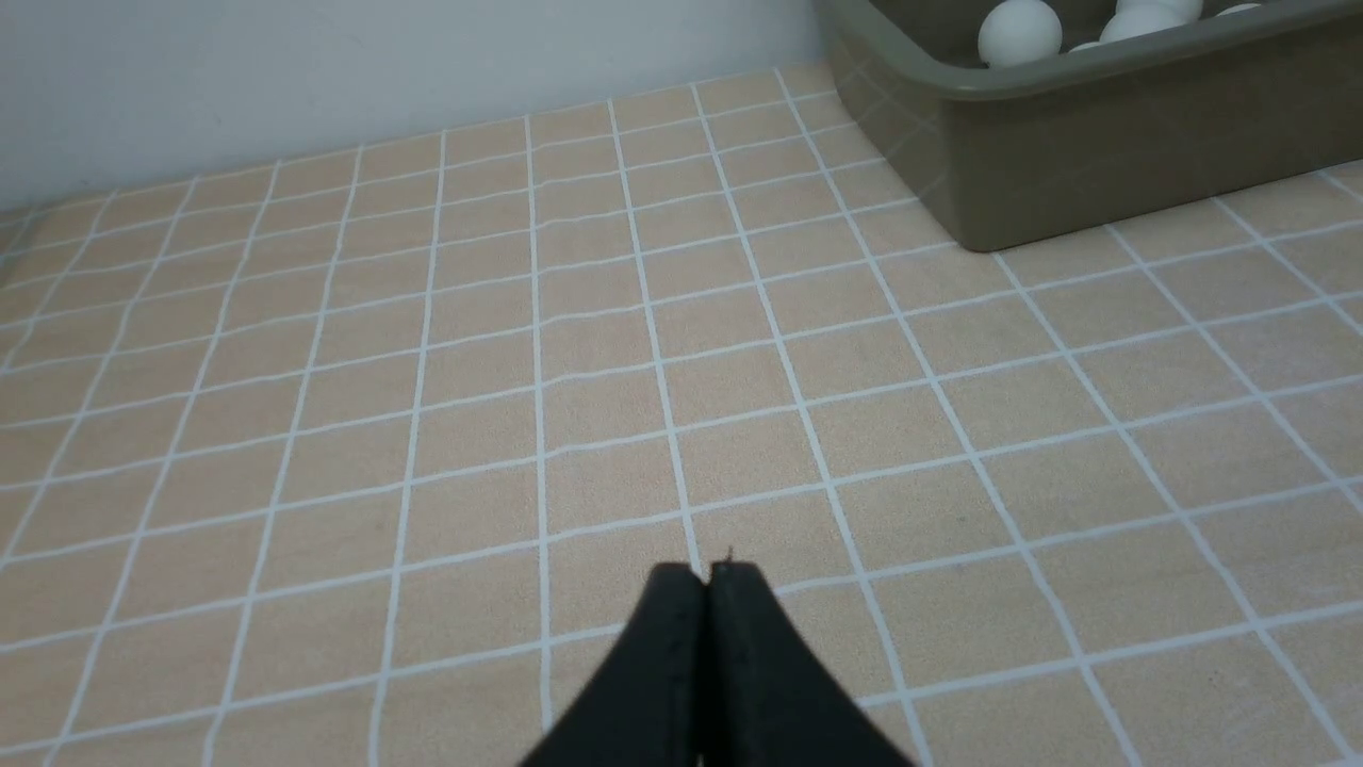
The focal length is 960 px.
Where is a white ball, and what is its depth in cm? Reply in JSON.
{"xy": [1005, 38], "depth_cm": 46.4}
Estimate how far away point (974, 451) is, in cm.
31.7
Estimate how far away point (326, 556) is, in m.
0.32
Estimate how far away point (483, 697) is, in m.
0.27
